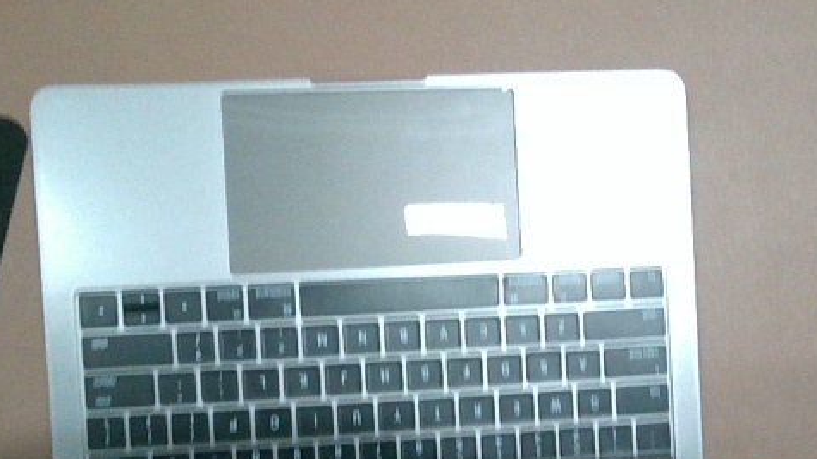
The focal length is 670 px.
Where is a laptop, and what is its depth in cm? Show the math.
Position in the image: (374, 272)
Edges: (43, 313), (694, 279)
Span in pixels = sqrt((694 - 43)^2 + (313 - 279)^2) = 652 px
Real span ≈ 30.1 cm
Depth = focal length * real span / span in pixels = 670 * 30.1 / 652 = 30.9 cm
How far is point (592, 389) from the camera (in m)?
0.32
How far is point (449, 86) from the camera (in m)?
0.31
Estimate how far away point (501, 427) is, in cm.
31.2
